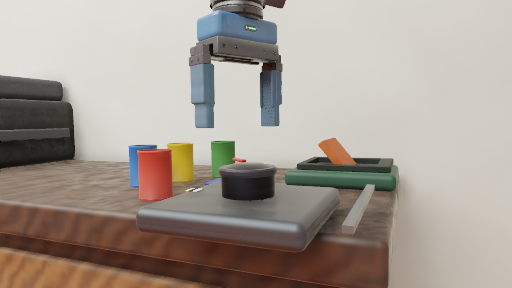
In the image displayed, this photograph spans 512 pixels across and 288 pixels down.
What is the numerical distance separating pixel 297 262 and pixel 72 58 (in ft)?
3.677

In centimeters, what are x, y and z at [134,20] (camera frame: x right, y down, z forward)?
(-37.0, -37.6, 110.3)

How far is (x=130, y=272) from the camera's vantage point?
55.0 centimetres

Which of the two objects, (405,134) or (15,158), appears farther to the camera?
(15,158)

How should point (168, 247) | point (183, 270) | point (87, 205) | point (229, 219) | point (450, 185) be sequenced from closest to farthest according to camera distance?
1. point (229, 219)
2. point (168, 247)
3. point (183, 270)
4. point (87, 205)
5. point (450, 185)

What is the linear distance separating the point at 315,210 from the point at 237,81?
2.132 ft

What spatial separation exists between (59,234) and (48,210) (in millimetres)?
42

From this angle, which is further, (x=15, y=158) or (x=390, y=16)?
(x=15, y=158)

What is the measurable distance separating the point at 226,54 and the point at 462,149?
0.619 metres

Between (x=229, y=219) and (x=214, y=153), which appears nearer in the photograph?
(x=229, y=219)

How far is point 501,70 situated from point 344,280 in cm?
62.4

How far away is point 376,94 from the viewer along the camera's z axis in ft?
2.783

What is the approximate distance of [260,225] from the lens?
1.149 feet

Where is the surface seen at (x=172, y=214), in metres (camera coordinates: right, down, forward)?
(-0.090, 0.076, 0.391)

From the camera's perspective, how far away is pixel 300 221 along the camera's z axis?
34.7cm

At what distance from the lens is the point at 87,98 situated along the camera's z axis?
1198mm

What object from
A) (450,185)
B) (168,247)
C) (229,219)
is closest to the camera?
(229,219)

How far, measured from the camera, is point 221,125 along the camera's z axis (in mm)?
1012

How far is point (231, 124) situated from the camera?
3.280 feet

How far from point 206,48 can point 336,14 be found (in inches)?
22.09

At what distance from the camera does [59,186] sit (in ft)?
2.390

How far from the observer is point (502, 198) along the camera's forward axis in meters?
0.765

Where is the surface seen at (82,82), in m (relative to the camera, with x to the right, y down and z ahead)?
(-0.576, -0.204, 1.202)
